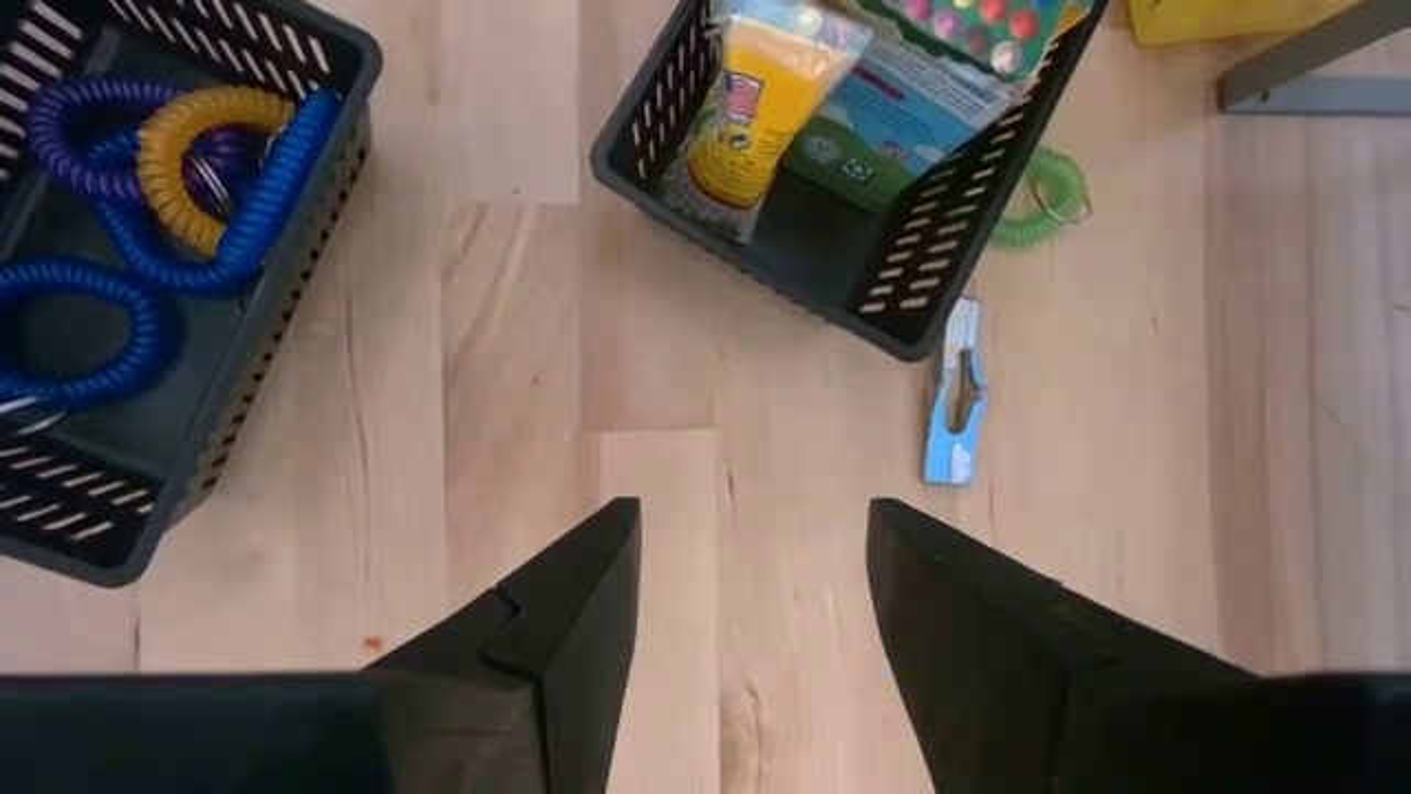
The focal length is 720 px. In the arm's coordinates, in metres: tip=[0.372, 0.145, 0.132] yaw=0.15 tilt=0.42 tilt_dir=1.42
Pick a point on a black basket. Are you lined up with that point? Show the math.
Black basket: pixel (104, 477)
Going straight down, the gripper lands at: (674, 472)
Error right in the image ≈ -0.177 m
Error up in the image ≈ -0.001 m
Image right, in the arm's axes = (cos(yaw), sin(yaw)) = (cos(0.15), sin(0.15)) = (0.989, 0.149)
Image up, in the arm's axes = (-sin(yaw), cos(yaw)) = (-0.149, 0.989)
Move = error right * image right + error up * image up = -0.177 * (0.989, 0.149) + (-0.001) * (-0.149, 0.989) = (-0.175, -0.027) m
New position = tip + move = (0.372, 0.145) + (-0.175, -0.027) = (0.197, 0.118) m
Length of the move = sqrt((-0.175)^2 + (-0.027)^2) = 0.177 m
Lined up (within 0.02 m)? 0.177 >= 0.02, so no
